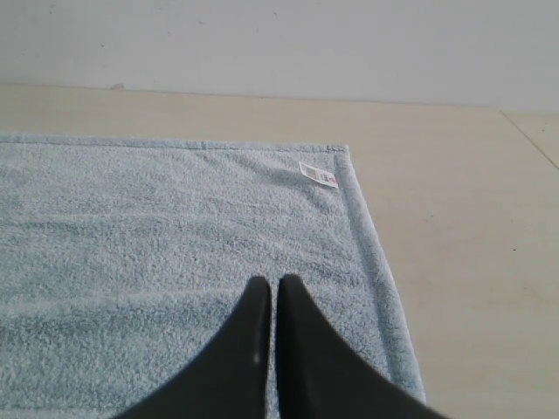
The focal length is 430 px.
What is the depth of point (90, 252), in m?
0.364
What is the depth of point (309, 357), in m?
0.077
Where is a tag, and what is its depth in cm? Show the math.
Position in the image: (319, 175)
Edge pixels: (300, 168), (336, 181)
Span in pixels = √((336 − 300)² + (181 − 168)²) = 38 px
True span ≈ 4.5 cm
Distance = focal length × true span ÷ span in pixels = 430 × 4.5 ÷ 38 = 50.9 cm
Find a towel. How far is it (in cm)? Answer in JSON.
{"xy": [157, 235], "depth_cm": 38.5}
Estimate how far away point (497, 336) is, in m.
0.322
